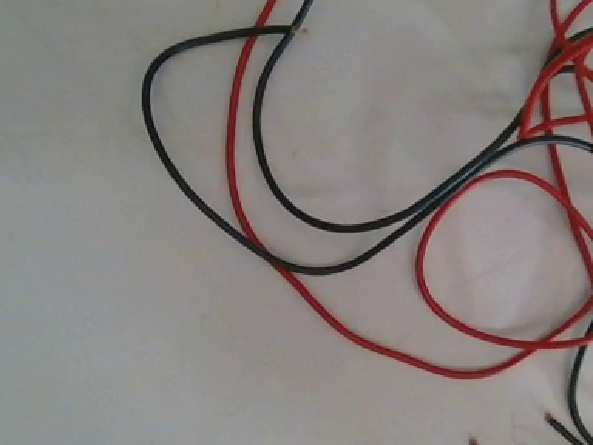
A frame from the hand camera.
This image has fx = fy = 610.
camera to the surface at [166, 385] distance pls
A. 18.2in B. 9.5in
B
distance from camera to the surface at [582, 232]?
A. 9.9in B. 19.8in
A
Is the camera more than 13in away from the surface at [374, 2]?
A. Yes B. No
B
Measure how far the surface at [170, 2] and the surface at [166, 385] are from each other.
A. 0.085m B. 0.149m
B
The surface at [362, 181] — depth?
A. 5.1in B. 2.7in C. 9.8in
C
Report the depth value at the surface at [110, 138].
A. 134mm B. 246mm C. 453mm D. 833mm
B
